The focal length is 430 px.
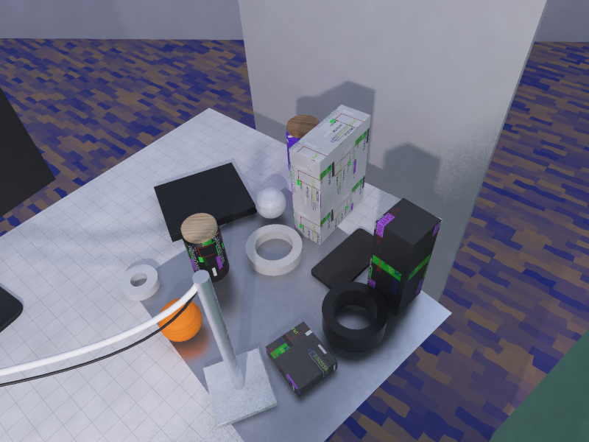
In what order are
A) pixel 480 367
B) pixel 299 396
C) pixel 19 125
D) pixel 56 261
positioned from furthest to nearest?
1. pixel 480 367
2. pixel 56 261
3. pixel 19 125
4. pixel 299 396

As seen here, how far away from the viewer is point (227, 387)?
2.236ft

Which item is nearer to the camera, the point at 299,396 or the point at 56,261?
the point at 299,396

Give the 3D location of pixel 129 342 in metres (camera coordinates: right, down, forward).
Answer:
(-0.290, 0.213, 0.761)

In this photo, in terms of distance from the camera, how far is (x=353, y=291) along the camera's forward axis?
29.77 inches

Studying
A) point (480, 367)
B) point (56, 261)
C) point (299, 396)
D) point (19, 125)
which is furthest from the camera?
point (480, 367)

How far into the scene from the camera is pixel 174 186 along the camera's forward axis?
1.000 m

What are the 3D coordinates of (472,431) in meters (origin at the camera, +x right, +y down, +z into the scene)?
(0.555, 0.656, 1.349)

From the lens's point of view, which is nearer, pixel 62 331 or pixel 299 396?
pixel 299 396

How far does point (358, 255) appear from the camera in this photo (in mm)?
855

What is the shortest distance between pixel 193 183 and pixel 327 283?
41.0 centimetres

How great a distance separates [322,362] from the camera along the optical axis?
689 millimetres

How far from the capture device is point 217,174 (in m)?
1.021

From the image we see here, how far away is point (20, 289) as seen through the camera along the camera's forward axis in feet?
2.790

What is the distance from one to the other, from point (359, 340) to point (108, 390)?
0.416 metres

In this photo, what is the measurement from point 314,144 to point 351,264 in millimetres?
245

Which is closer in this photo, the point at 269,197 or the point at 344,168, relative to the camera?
the point at 344,168

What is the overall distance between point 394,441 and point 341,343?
2.703ft

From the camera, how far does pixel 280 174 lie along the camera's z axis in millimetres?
1044

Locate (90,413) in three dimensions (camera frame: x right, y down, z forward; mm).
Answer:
(-320, 303, 680)

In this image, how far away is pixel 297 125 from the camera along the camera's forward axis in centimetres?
95.7

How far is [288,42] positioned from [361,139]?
0.482 metres

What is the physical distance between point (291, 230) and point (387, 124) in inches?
16.51
